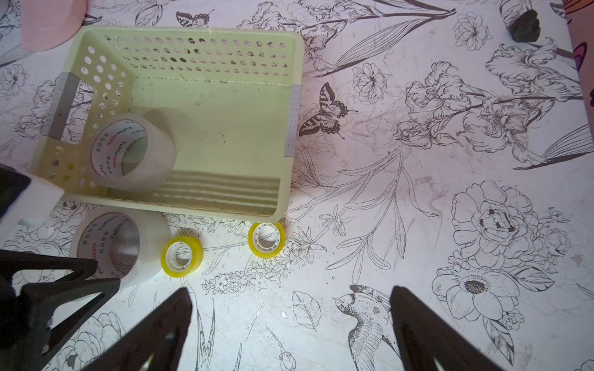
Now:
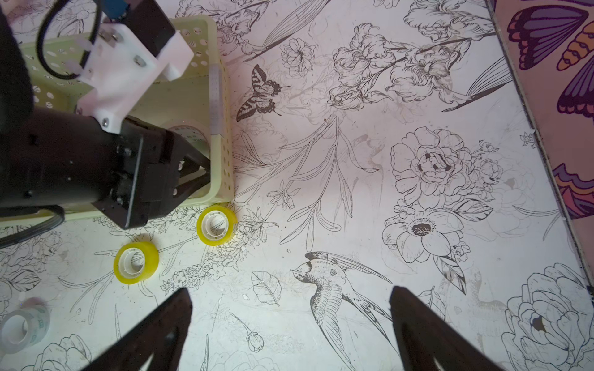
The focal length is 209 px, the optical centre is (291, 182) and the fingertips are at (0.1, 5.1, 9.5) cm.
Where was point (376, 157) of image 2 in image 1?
[437, 202]
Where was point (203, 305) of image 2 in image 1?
[240, 313]
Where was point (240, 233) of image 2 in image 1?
[287, 250]
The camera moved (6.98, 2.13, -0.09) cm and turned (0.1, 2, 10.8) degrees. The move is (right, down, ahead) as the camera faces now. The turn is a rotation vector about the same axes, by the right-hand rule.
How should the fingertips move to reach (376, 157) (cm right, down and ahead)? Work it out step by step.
Same point in image 1: (437, 202)
Lens distortion: small
Corrected for the turn = (437, 202) rotated by (-0.1, -2, -10.8) degrees = (428, 176)
Disparity in x = 428 - 376 = 52 px
Pixels from centre = 428 - 291 = 137 px
Depth = (focal length × move right - pixels from centre × move ahead) / disparity = (209 × 6.98 - 137 × (-0.09)) / 52 = (1458.82 - (-12.33)) / 52 = 1471.15 / 52 = 28.3 cm
Right of the camera ≈ 11.6 cm
Down from the camera ≈ -3.2 cm
From the fingertips = (right, down, depth) - fingertips = (11.6, -3.2, 28.3) - (0.1, 5.1, 9.5) = (11.5, -8.3, 18.8) cm
Between the fingers? no
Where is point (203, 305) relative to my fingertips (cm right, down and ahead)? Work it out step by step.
Same point in image 1: (240, 313)
Lens distortion: small
Corrected for the turn = (240, 313) rotated by (-0.1, -2, -10.8) degrees = (258, 322)
Disparity in x = 258 - 203 = 55 px
Pixels from centre = 258 - 291 = -33 px
Depth = (focal length × move right - pixels from centre × move ahead) / disparity = (209 × 6.98 - (-33) × (-0.09)) / 55 = (1458.82 - 2.97) / 55 = 1455.85 / 55 = 26.5 cm
Right of the camera ≈ -11.2 cm
Down from the camera ≈ 14.6 cm
From the fingertips = (right, down, depth) - fingertips = (-11.2, 14.6, 26.5) - (0.1, 5.1, 9.5) = (-11.3, 9.5, 17.0) cm
Between the fingers? no
